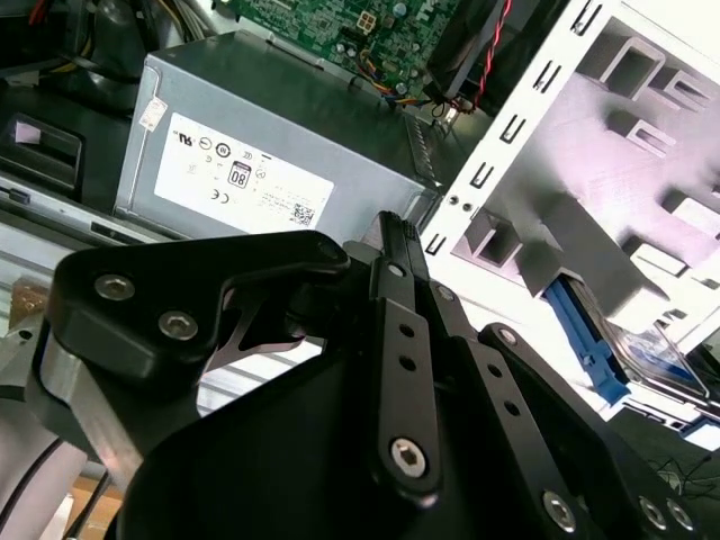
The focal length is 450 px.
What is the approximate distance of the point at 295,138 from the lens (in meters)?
0.197

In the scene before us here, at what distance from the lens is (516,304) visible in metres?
0.435

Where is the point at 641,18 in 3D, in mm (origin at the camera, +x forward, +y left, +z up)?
(299, -192, 169)

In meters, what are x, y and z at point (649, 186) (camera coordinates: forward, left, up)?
(0.358, -0.236, 0.066)

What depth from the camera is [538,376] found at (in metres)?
0.106

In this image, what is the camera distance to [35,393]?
82mm

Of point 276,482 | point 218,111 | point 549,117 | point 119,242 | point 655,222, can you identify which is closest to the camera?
point 276,482

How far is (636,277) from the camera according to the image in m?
0.256

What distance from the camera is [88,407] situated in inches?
2.86

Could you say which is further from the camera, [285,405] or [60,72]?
[60,72]

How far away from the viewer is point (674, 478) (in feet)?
6.132

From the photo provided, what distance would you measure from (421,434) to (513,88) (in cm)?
14.8

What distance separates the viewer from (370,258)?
0.134 m

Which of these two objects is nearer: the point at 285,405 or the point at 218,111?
the point at 285,405

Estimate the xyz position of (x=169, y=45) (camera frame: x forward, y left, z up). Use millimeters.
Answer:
(311, 134, 157)

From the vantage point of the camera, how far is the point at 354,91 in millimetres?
311

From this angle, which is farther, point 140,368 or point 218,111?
point 218,111

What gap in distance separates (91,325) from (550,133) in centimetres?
35.0

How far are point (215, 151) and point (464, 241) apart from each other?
0.253 metres

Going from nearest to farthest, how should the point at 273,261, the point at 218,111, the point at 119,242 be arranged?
the point at 273,261
the point at 218,111
the point at 119,242

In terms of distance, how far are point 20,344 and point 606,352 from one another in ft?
1.624

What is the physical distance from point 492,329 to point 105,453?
0.297ft

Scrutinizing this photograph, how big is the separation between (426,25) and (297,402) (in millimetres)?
291
